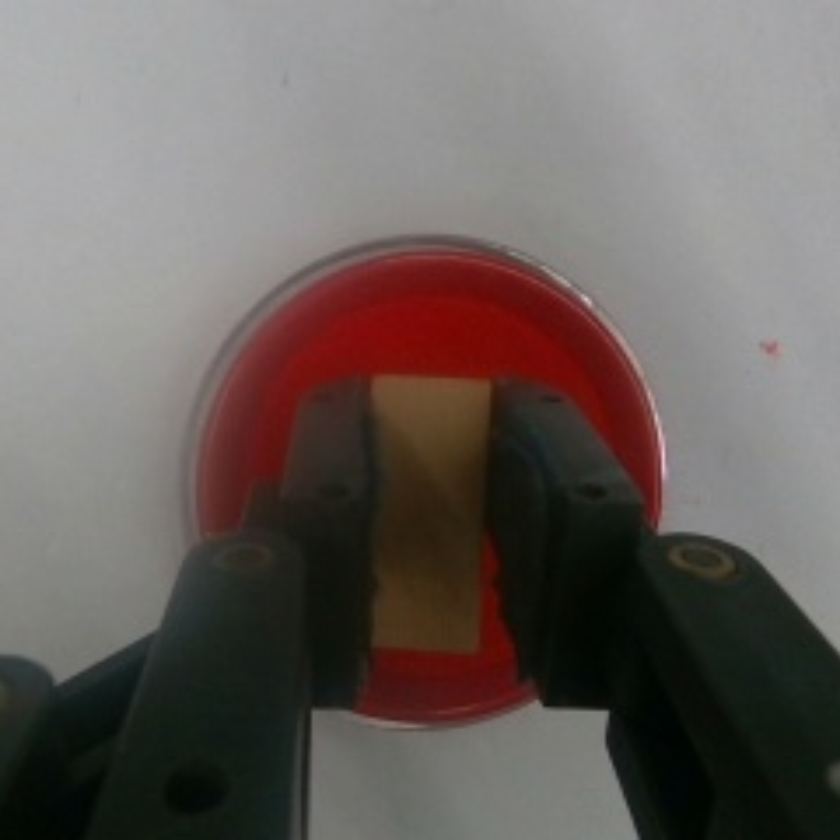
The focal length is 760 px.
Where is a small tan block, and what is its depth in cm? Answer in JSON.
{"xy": [432, 516], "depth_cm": 9.7}
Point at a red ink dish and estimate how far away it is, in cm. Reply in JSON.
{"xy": [243, 376], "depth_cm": 11.8}
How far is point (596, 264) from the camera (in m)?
0.139
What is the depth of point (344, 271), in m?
0.119
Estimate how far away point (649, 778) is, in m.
0.067
